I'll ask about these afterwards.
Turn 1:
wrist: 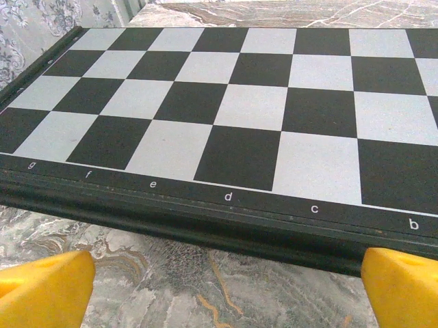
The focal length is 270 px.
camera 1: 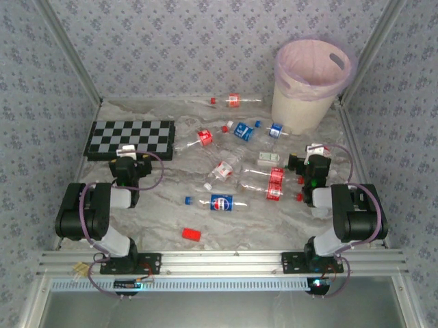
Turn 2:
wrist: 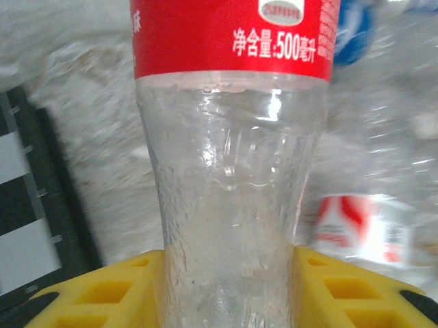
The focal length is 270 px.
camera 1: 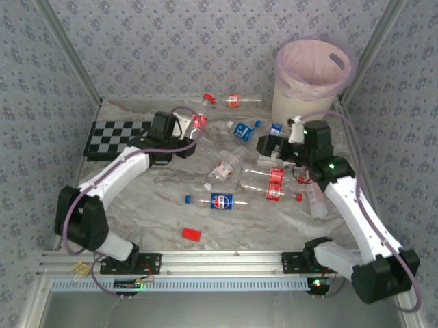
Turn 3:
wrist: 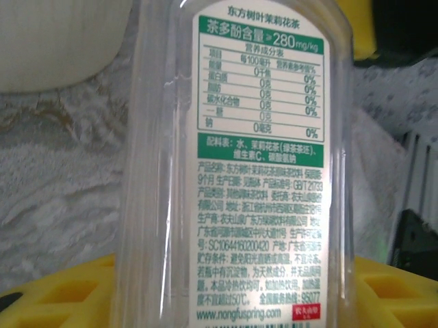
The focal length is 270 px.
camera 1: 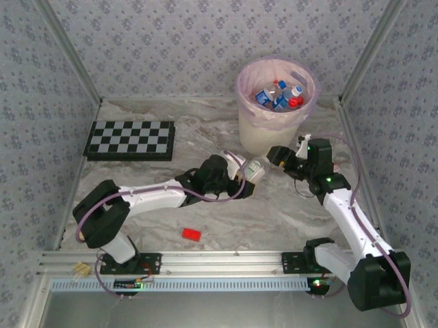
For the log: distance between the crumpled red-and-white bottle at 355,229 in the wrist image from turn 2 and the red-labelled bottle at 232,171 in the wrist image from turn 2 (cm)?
18.0
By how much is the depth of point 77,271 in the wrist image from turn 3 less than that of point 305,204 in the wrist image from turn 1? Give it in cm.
4.9
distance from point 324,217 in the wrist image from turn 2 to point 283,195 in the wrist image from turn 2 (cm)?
18.4
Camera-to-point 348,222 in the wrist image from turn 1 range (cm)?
11.3
